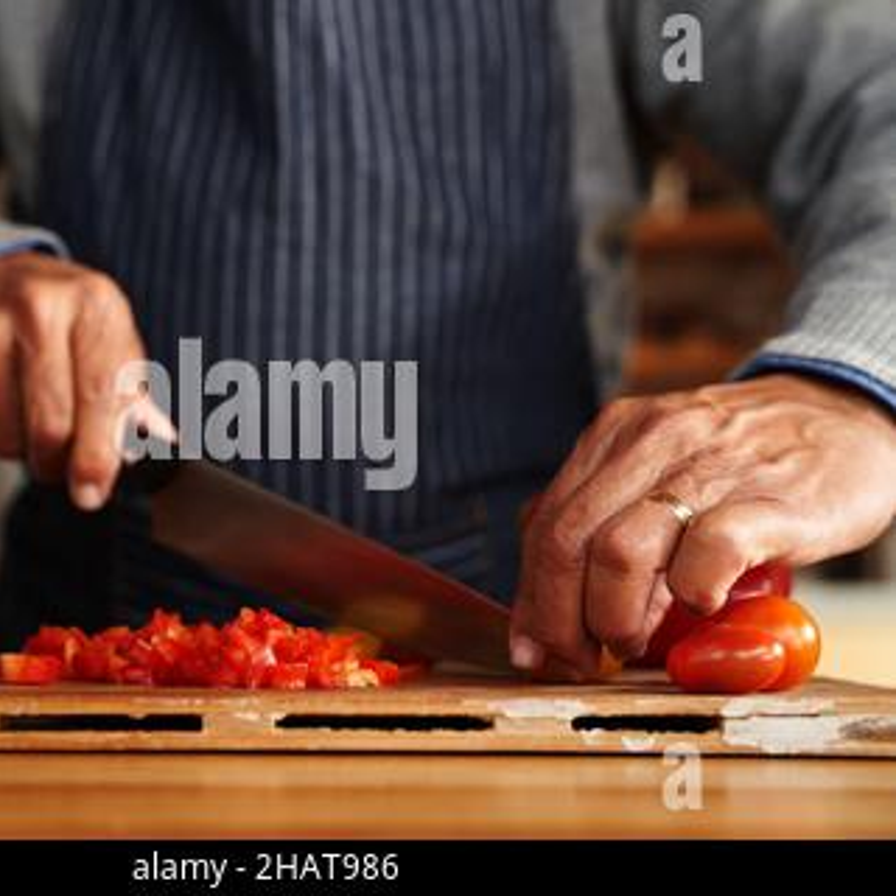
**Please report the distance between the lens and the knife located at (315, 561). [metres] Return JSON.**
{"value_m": 1.316}

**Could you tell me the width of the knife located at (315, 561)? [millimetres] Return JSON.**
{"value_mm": 41}

